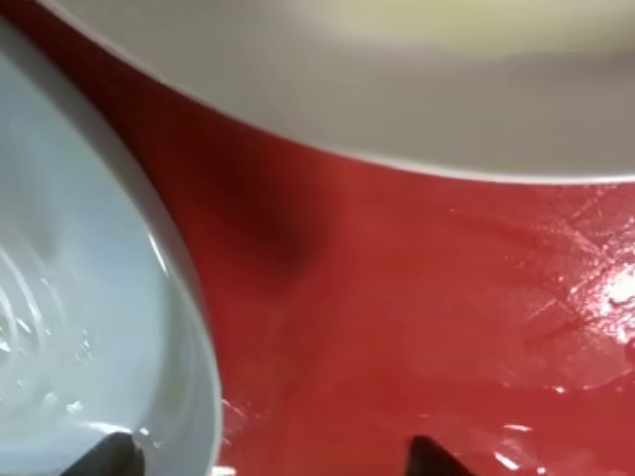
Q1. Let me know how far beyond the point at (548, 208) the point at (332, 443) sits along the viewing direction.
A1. 42 millimetres

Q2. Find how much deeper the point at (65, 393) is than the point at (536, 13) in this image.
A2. 57 millimetres

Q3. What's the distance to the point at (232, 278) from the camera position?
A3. 121 millimetres

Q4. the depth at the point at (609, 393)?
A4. 128 millimetres

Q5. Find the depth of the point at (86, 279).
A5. 122 millimetres

